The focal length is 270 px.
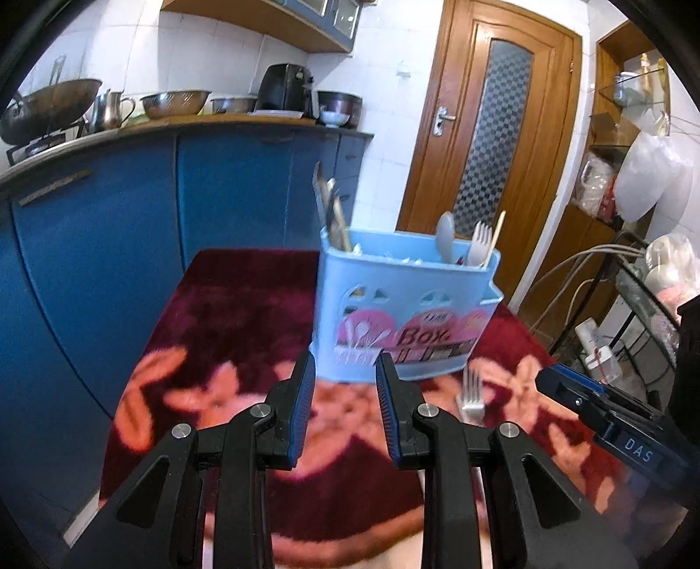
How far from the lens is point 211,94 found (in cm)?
84.1

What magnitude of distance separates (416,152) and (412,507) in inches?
62.70

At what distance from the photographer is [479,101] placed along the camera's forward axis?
42.70 inches

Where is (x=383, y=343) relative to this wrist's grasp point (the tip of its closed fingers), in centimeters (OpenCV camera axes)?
(3.2, 1.3, 11.3)

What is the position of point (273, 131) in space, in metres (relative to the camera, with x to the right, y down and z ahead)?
(-0.232, -0.489, 0.690)

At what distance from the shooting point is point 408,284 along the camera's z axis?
212 millimetres

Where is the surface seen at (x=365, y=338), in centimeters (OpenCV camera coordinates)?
(1.4, 4.2, 23.8)

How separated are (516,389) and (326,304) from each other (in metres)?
0.27

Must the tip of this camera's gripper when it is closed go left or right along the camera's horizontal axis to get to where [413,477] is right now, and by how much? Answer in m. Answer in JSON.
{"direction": "right", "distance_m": 0.054}

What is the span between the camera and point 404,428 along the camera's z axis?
73 mm

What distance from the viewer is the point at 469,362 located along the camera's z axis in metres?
0.32

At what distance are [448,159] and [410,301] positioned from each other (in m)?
1.44

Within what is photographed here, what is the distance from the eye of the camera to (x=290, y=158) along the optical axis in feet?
2.77

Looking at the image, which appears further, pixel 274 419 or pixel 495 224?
pixel 495 224

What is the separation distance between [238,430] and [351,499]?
154 millimetres

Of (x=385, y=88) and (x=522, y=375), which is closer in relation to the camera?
(x=522, y=375)

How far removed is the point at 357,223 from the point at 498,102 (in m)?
1.20

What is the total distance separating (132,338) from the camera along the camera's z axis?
0.48 m

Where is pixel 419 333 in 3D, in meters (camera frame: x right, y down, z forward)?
(0.065, 0.039, 0.243)

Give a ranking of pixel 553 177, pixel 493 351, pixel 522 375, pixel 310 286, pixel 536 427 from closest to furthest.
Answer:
1. pixel 536 427
2. pixel 522 375
3. pixel 493 351
4. pixel 310 286
5. pixel 553 177

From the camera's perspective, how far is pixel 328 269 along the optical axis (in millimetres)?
206

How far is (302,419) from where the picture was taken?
0.284 ft

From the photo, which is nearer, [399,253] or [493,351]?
[399,253]

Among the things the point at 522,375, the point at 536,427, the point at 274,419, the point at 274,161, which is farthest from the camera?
the point at 274,161

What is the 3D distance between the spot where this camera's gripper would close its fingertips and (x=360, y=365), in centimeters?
13.3

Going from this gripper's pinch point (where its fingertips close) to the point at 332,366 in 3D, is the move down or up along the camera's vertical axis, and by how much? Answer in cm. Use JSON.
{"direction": "down", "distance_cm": 3.9}

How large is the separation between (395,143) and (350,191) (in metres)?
0.40
